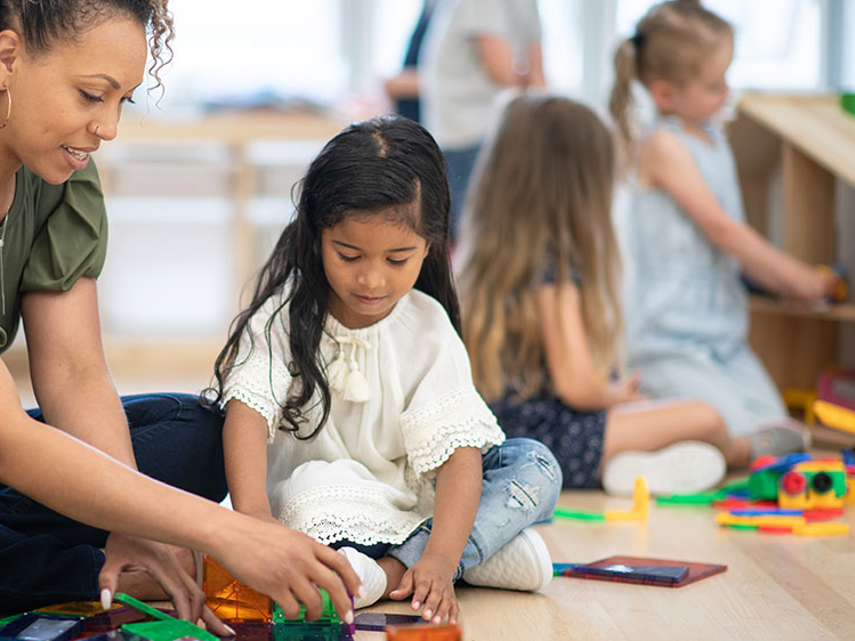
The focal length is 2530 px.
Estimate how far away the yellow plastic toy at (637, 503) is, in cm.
270.5
